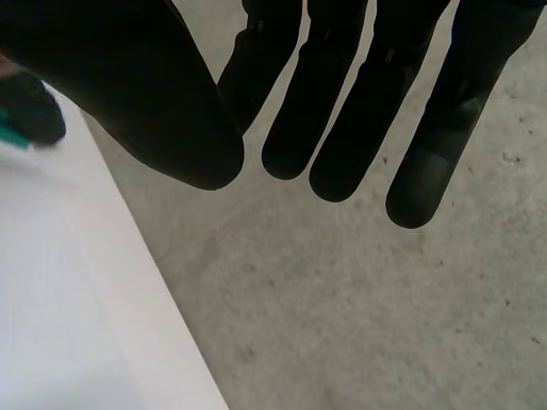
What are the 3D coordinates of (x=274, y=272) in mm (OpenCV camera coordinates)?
(1, 109, 680)

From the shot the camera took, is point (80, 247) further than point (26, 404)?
Yes

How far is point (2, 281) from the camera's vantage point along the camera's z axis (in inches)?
17.55

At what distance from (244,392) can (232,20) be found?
0.65m

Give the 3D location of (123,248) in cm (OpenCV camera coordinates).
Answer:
(-24.4, 7.2, 68.7)

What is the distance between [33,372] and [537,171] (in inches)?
26.07

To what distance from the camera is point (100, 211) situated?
0.70 metres

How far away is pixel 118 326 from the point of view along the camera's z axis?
1.844 ft

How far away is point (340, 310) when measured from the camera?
25.09 inches

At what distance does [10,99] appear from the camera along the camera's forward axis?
571 millimetres

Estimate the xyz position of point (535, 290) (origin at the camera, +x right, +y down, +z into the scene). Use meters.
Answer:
(0.356, 0.116, 0.557)

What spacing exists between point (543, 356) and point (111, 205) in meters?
0.70

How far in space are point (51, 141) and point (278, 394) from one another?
0.53m

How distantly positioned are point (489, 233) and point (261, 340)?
37.9cm

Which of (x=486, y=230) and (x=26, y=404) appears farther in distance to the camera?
(x=486, y=230)

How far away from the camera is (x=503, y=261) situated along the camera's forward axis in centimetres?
57.4

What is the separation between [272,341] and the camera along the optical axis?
66.4 centimetres

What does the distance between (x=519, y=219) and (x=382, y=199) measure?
190 mm

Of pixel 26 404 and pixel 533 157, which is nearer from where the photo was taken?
pixel 26 404

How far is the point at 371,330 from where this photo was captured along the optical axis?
61.9 centimetres

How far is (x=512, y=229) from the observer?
576 mm
